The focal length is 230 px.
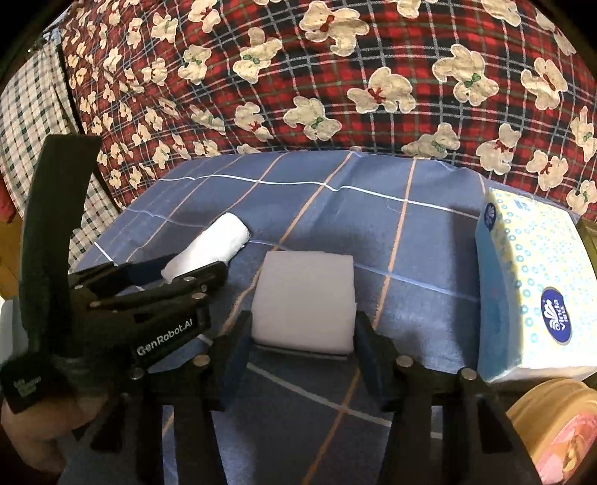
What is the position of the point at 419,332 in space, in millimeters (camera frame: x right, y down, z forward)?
(70, 45, 118)

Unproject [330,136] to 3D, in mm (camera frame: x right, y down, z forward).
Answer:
(37, -157, 269)

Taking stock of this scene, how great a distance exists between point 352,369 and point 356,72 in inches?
10.68

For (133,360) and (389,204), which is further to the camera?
(389,204)

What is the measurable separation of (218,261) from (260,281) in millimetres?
55

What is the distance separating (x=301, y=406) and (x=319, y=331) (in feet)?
0.146

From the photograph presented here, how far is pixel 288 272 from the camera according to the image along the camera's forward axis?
0.421 feet

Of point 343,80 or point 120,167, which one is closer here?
point 343,80

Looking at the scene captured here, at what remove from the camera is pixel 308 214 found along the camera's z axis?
20.5 centimetres

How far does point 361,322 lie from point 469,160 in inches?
10.15

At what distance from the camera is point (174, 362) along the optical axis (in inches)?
5.07

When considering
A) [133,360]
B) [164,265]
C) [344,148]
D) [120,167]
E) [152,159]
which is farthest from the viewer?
[120,167]

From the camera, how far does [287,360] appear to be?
0.122 metres

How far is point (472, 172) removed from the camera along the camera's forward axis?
20.7 cm

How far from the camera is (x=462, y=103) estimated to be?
0.516 ft

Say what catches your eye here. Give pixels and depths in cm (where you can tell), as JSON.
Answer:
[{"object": "red plaid bear-print fabric", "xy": [336, 75], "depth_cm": 19.3}, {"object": "blue checked cloth", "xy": [429, 239], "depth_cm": 16.3}, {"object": "peach-coloured round lid", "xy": [560, 429]}]

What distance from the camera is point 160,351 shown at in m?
0.079

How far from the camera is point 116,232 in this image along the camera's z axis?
0.910 feet
